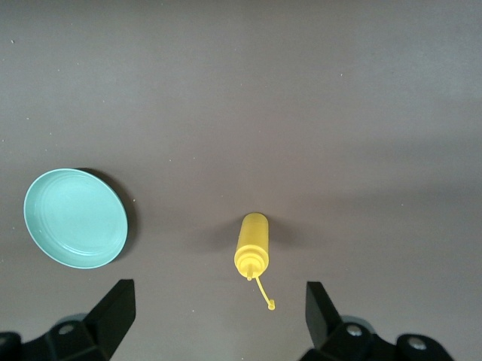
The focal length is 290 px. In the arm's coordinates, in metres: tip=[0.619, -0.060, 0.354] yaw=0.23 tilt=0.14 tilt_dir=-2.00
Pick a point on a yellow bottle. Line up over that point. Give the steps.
Yellow bottle: at (252, 244)
Where the gripper would land: (252, 169)
Offset right in the image ≈ 0.006 m
Offset up in the image ≈ -0.081 m
Image right, in the arm's axes = (cos(yaw), sin(yaw)) = (cos(0.23), sin(0.23)) = (0.974, 0.228)
Image up, in the arm's axes = (-sin(yaw), cos(yaw)) = (-0.228, 0.974)
Move = offset right · image right + offset up · image up = 0.006 · (0.974, 0.228) + (-0.081) · (-0.228, 0.974) = (0.024, -0.078) m
New position = tip + move = (0.619, -0.060) + (0.024, -0.078) = (0.643, -0.138) m
Distance to move = √(0.024² + (-0.078)²) = 0.082 m
Lined up to begin with (within 0.02 m)? 0.082 ≥ 0.02, so no
